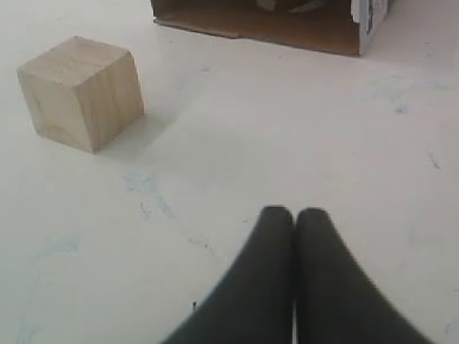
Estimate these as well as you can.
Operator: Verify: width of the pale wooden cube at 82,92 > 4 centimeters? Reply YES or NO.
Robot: YES
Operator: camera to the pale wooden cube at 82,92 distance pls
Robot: Around 43.3 centimeters
